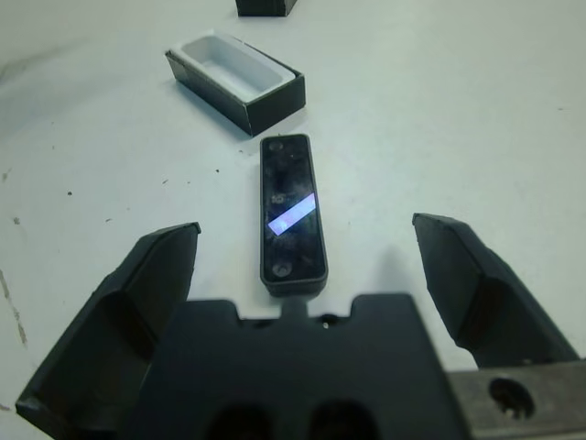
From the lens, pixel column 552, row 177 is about 14.8 cm away.
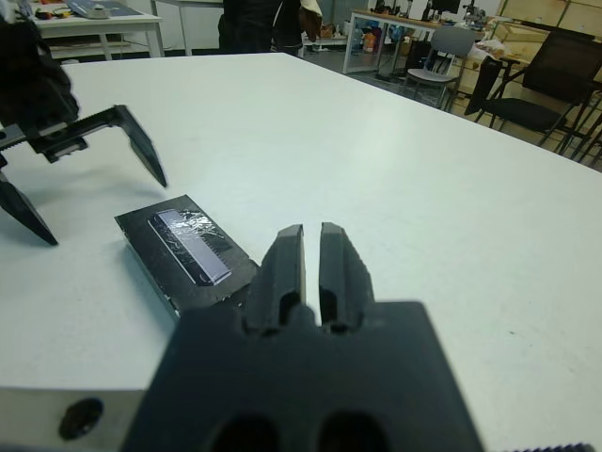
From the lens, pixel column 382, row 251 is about 24.0 cm away.
